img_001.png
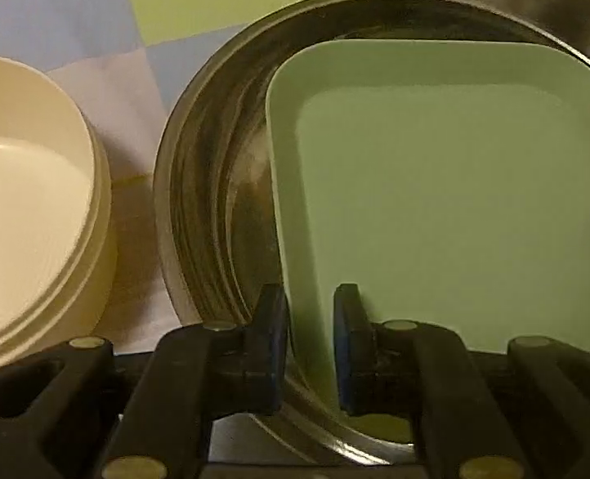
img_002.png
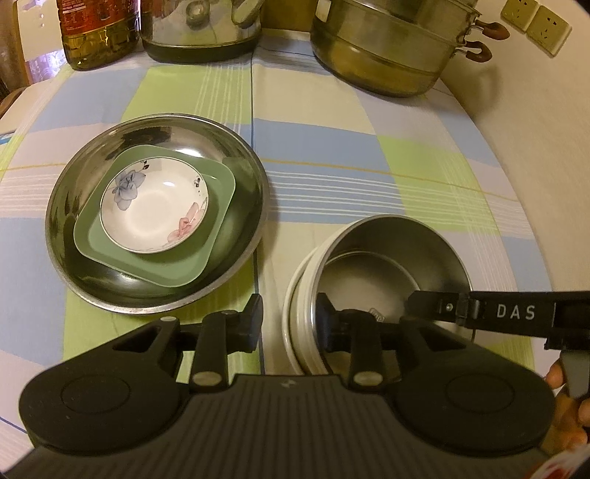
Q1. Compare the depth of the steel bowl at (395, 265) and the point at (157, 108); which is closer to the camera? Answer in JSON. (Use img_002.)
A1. {"result": "steel bowl at (395, 265)"}

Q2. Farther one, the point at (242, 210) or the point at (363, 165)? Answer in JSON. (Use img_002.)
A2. {"result": "point at (363, 165)"}

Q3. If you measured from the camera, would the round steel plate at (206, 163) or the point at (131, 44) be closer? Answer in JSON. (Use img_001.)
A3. {"result": "round steel plate at (206, 163)"}

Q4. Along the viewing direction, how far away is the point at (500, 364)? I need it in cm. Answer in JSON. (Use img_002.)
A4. {"result_cm": 5.3}

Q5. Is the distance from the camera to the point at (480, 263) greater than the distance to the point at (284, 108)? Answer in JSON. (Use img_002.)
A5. {"result": false}

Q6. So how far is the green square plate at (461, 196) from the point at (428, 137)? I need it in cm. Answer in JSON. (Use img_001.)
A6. {"result_cm": 2.4}

